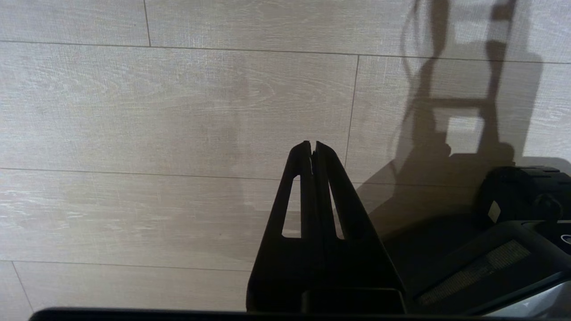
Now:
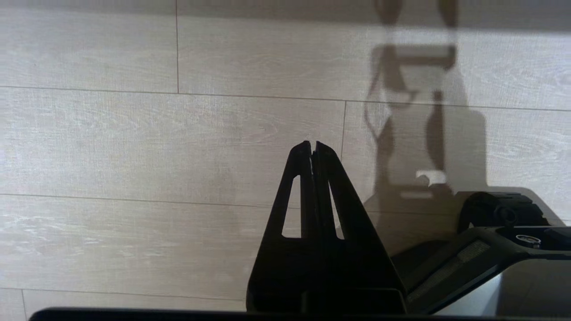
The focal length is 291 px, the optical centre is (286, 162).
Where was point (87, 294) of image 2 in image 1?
[80, 265]
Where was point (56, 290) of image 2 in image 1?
[47, 262]
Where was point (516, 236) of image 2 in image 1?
[561, 237]
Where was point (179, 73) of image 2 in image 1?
[149, 20]
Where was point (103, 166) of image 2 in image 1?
[73, 135]
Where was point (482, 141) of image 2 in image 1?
[520, 104]
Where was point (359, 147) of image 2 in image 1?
[372, 112]
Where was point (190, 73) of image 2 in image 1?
[162, 19]
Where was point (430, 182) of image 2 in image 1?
[451, 151]
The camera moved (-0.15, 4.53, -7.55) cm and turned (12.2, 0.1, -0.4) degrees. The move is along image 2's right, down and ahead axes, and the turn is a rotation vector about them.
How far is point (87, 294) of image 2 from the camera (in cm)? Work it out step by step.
In image 1: (80, 265)
Lens distortion: small
Corrected for the turn = (80, 265) rotated by (-12.2, -0.1, 0.4) degrees = (56, 340)
Shift in y = 340 - 294 = 46 px
Pixels from centre = 340 - 162 = 178 px
Depth = (focal length × move down - pixels from centre × move ahead) / shift = (291 × 4.53 - 178 × (-7.55)) / 46 = (1318.23 - (-1343.9)) / 46 = 2662.13 / 46 = 57.9 cm
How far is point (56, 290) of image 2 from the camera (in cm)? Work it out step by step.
In image 1: (47, 262)
Lens distortion: small
Corrected for the turn = (47, 262) rotated by (-12.2, -0.1, 0.4) degrees = (20, 336)
Shift in y = 336 - 290 = 46 px
Pixels from centre = 336 - 162 = 174 px
Depth = (focal length × move down - pixels from centre × move ahead) / shift = (291 × 4.53 - 174 × (-7.55)) / 46 = (1318.23 - (-1313.7)) / 46 = 2631.93 / 46 = 57.2 cm
